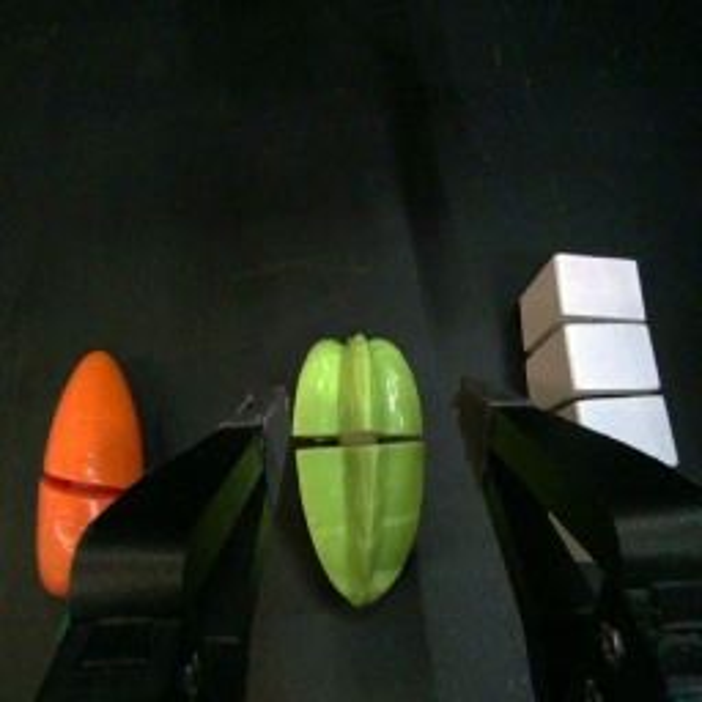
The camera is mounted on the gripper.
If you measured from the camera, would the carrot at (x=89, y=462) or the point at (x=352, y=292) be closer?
carrot at (x=89, y=462)
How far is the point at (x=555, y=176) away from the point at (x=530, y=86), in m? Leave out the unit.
0.051
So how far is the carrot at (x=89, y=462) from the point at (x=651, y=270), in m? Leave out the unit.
0.267
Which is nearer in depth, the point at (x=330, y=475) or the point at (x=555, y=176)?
point at (x=330, y=475)
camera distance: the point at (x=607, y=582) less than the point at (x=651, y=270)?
yes
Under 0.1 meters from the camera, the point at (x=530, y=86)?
no
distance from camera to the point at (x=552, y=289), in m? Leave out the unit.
0.182
